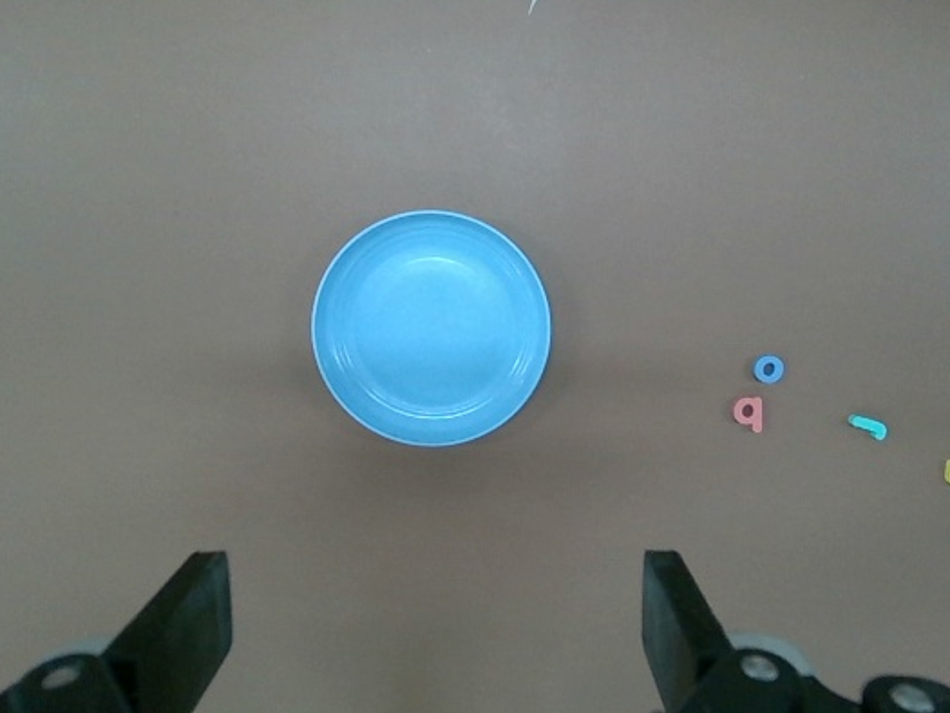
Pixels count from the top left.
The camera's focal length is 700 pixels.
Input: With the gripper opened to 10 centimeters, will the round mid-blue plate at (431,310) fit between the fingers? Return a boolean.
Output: False
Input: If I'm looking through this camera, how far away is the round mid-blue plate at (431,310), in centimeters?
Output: ~59.9 centimeters.
